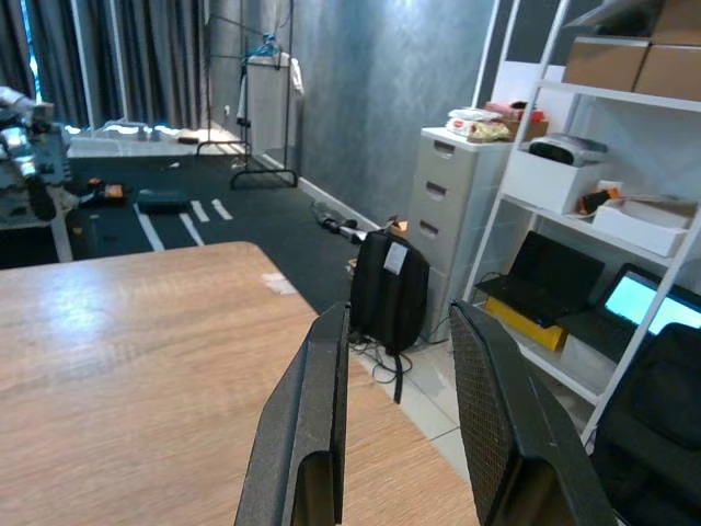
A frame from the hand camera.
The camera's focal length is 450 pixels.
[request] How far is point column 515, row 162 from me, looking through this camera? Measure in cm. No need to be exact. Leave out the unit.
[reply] 128
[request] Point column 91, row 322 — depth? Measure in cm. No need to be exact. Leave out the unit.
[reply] 45
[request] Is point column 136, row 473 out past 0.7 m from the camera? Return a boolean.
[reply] false
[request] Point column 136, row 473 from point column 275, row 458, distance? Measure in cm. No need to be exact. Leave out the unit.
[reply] 29
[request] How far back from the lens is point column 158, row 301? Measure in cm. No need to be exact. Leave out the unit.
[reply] 50
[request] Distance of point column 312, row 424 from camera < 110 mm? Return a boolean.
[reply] true
